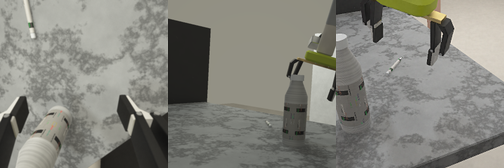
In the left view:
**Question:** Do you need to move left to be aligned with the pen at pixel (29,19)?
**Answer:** yes

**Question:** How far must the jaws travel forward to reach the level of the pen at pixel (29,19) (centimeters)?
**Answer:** 13.4 centimeters from the fingertips.

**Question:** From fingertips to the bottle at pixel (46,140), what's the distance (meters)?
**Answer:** 0.081 meters in a straight line.

